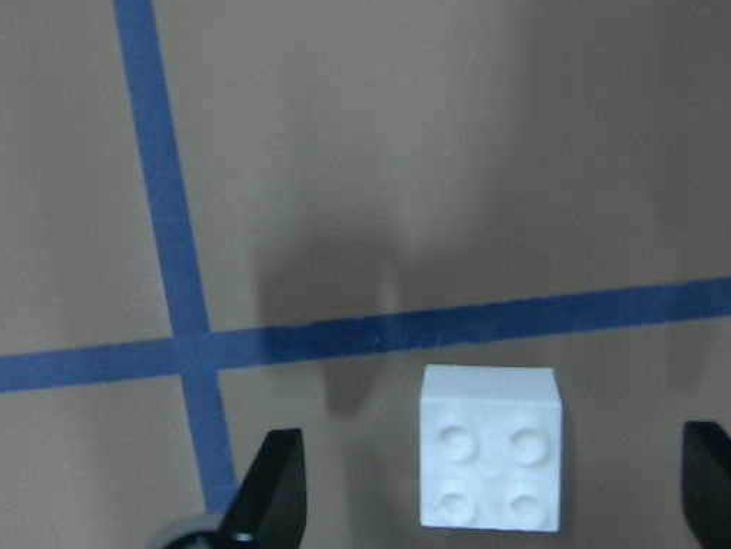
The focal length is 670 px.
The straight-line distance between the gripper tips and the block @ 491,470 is 0.9 cm.
